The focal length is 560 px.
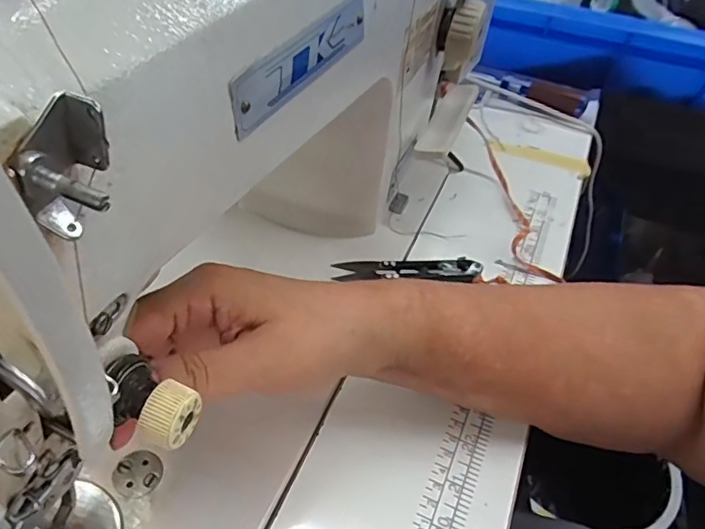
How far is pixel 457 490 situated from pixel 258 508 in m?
0.103

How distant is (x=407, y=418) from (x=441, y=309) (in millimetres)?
83

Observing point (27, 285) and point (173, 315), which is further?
point (173, 315)

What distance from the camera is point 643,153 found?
0.663m

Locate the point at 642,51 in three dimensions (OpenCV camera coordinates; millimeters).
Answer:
(290, -214, 580)

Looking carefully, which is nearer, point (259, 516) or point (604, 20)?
point (259, 516)

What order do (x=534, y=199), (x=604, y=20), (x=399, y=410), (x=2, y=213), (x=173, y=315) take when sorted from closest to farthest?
(x=2, y=213) < (x=173, y=315) < (x=399, y=410) < (x=534, y=199) < (x=604, y=20)

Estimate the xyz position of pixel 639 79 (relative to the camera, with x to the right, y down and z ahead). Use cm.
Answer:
(29.6, -19.1, 59.8)

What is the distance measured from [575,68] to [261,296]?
20.71 inches

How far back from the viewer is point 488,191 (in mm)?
489

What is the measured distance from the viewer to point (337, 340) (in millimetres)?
241

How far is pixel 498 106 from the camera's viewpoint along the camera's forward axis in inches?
23.13

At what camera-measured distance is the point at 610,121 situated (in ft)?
2.045

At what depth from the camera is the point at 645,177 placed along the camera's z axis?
0.700 meters

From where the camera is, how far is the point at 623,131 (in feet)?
2.073

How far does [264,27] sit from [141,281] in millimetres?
97

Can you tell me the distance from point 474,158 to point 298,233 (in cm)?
18.4

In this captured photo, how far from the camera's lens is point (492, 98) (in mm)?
589

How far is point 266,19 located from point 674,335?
0.256 meters

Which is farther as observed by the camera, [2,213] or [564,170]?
[564,170]

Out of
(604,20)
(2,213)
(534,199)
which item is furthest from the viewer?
(604,20)

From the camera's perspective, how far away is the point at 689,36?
1.825 ft

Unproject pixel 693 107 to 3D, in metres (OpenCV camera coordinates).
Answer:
(0.347, -0.160, 0.595)
